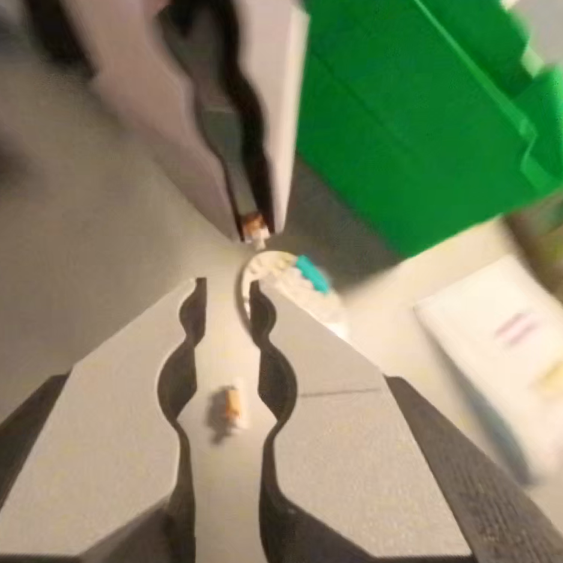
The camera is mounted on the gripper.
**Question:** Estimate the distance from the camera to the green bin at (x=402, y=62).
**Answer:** 262 millimetres

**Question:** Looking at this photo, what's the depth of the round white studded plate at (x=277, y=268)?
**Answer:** 247 millimetres

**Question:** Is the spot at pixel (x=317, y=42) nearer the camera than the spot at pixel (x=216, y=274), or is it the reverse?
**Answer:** the spot at pixel (x=216, y=274)

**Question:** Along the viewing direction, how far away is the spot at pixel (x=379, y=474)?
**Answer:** 75 millimetres

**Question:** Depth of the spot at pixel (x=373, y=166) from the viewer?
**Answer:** 304 millimetres

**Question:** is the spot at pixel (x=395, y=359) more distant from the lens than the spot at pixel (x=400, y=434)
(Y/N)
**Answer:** Y

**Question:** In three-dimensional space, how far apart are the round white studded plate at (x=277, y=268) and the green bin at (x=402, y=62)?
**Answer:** 120 millimetres

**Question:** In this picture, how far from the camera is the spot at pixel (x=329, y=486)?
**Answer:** 72 millimetres

